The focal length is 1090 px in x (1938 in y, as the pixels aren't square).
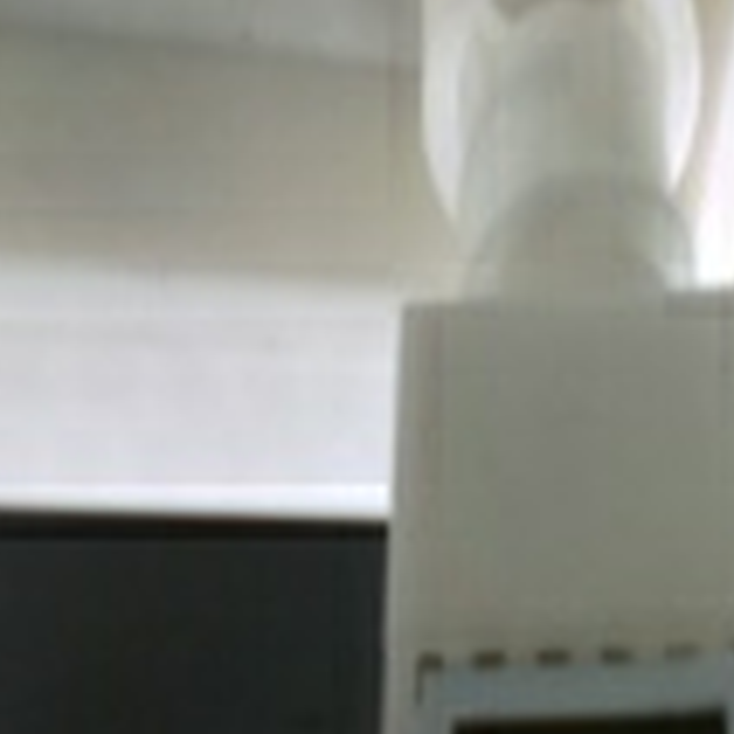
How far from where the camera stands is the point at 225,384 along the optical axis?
15.1 centimetres

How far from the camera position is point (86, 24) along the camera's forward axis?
0.525 feet

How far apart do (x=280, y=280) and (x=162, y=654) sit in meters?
0.098

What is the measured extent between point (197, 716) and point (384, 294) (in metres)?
0.112

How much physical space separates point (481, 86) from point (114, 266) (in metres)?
0.052

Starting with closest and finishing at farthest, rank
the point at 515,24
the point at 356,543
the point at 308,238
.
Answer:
1. the point at 515,24
2. the point at 308,238
3. the point at 356,543

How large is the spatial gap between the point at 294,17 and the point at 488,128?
5.9cm

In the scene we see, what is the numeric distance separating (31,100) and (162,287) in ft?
0.085

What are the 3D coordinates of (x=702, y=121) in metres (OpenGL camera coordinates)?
(0.042, 0.017, -0.132)

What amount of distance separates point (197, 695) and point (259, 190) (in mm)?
102

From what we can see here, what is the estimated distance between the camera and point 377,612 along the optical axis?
0.222 m

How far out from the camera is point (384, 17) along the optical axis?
15.7 cm

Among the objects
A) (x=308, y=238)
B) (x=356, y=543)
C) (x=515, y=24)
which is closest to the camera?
(x=515, y=24)

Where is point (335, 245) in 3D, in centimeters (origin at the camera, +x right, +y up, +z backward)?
(-0.4, 0.9, -14.7)

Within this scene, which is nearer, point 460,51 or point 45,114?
point 460,51

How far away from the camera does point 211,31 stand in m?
0.159

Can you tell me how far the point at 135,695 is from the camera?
23.5 cm

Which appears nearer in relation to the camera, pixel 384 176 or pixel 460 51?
pixel 460 51

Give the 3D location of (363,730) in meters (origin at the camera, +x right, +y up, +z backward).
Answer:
(-0.001, -0.045, -0.240)

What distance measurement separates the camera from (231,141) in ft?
0.504

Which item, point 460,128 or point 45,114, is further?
point 45,114

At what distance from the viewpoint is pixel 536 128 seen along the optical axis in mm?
95

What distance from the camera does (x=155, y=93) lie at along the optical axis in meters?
0.157
